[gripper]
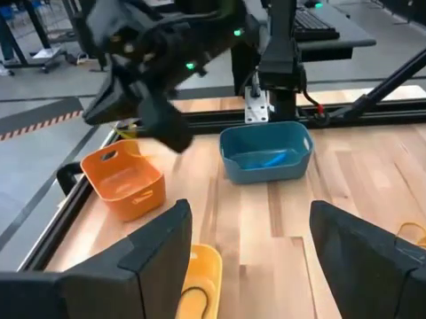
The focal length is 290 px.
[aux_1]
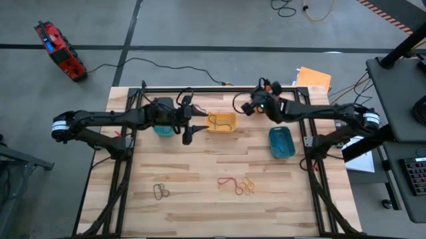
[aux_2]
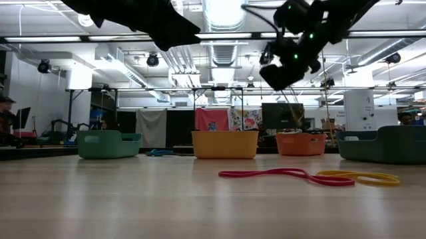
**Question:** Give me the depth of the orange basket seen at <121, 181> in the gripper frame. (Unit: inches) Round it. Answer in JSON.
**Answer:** {"result_in": 21}

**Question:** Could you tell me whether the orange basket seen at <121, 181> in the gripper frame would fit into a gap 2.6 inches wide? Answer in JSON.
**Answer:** {"result": false}

